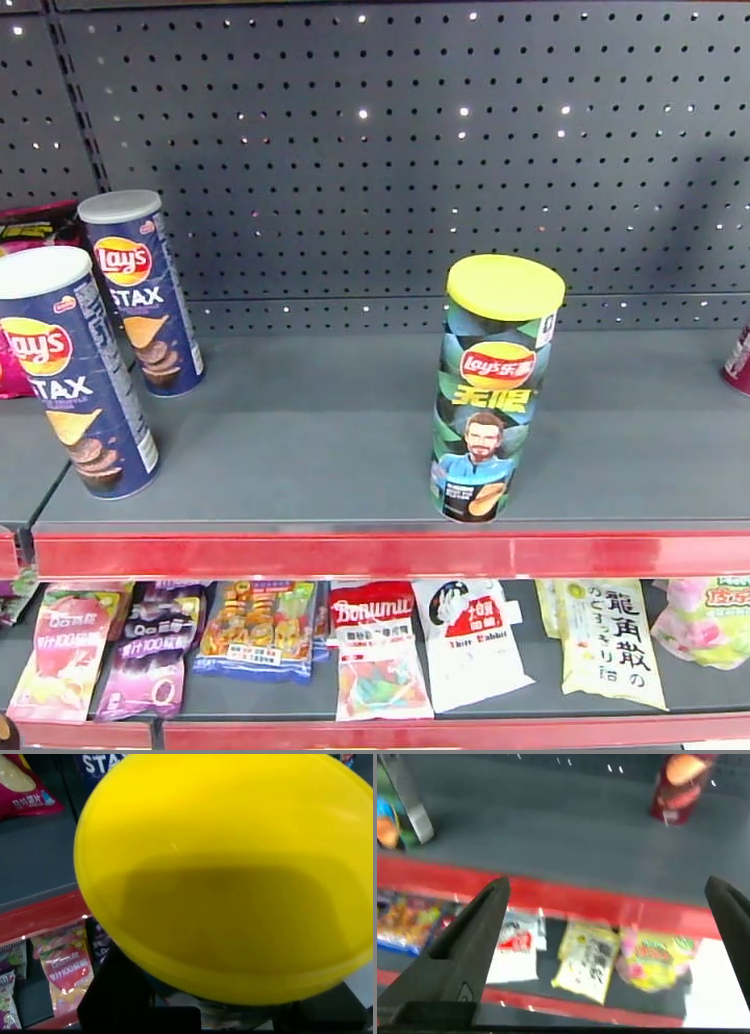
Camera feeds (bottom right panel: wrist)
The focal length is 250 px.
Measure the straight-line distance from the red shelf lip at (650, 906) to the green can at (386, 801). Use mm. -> 278 millimeters.
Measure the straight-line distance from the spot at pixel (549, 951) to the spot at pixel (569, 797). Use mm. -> 412 millimeters.
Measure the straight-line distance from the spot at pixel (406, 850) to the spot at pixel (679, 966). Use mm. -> 535 millimeters.
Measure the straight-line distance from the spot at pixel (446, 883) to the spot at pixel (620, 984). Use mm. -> 493 millimeters.
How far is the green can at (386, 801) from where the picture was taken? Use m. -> 0.257 meters.
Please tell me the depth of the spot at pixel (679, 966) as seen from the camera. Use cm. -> 54.6 centimeters.
